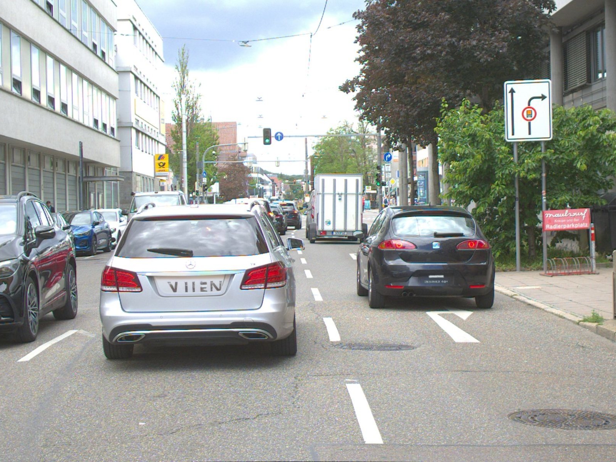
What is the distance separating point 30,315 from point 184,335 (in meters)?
3.68

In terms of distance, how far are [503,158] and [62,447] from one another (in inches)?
736

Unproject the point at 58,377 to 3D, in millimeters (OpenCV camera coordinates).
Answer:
(-2208, 1283, 11653)

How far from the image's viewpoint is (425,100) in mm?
41117

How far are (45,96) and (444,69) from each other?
74.5 feet

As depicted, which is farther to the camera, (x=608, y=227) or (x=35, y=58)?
(x=35, y=58)

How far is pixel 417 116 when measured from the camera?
4139 cm

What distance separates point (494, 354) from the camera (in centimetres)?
1313

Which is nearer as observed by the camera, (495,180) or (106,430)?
(106,430)

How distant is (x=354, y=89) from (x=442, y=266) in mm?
36190

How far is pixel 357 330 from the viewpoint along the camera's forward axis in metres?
15.2

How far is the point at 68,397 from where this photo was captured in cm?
1057

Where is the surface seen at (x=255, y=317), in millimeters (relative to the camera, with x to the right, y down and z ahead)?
(-454, 747, 11415)

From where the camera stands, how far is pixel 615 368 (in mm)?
12133

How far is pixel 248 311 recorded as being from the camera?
37.8 feet

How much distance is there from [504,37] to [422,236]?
1529 cm

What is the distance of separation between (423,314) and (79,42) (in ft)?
145

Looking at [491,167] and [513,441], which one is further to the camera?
[491,167]

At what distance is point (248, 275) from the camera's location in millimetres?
11520

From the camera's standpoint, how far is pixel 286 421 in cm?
938

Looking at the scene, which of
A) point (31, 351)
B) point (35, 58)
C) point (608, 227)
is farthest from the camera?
point (35, 58)

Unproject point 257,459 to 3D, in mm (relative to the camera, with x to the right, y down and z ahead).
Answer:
(-302, 1360, 7900)

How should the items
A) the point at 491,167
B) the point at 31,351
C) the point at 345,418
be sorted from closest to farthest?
the point at 345,418 < the point at 31,351 < the point at 491,167
